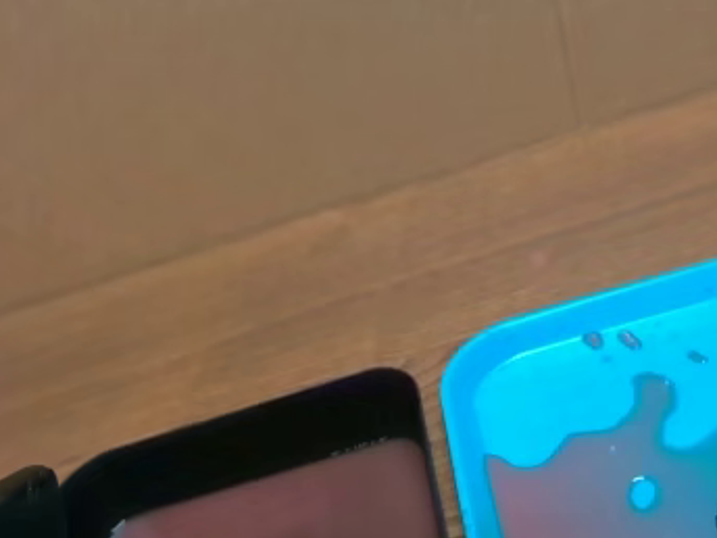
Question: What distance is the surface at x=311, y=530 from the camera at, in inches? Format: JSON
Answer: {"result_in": 12}

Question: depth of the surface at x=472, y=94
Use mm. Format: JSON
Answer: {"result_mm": 596}

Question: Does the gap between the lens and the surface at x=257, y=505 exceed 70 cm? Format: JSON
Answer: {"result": false}

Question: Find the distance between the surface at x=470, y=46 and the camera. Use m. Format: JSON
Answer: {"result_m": 0.58}

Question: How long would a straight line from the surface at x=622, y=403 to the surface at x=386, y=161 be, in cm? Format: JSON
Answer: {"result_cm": 36}

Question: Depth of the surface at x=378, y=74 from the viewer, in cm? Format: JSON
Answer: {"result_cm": 59}

